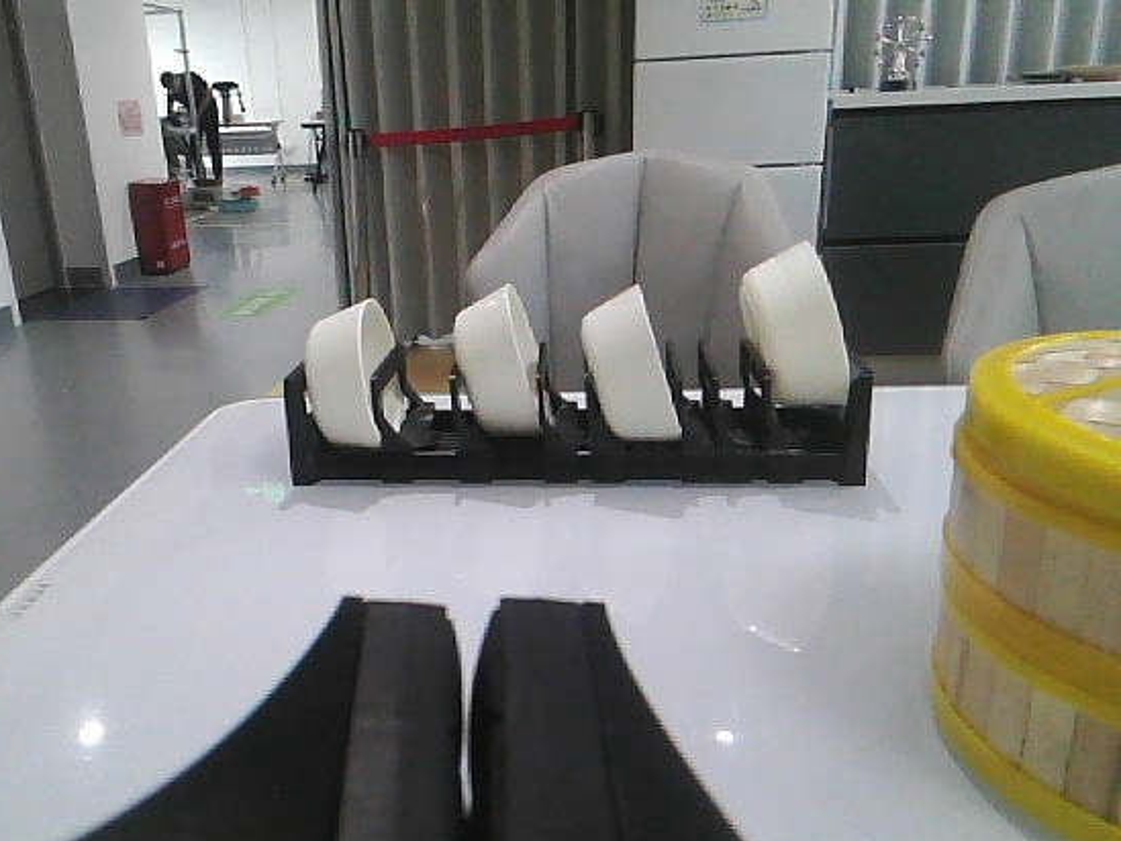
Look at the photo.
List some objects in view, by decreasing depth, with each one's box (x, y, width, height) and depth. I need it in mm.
- gray chair: [466, 151, 328, 239], 1504 mm
- gray chair: [943, 165, 178, 219], 1011 mm
- black dish rack: [284, 341, 588, 145], 711 mm
- white cup: [304, 298, 102, 151], 707 mm
- white cup: [453, 284, 86, 151], 698 mm
- white cup: [580, 284, 102, 157], 674 mm
- white cup: [739, 241, 112, 163], 666 mm

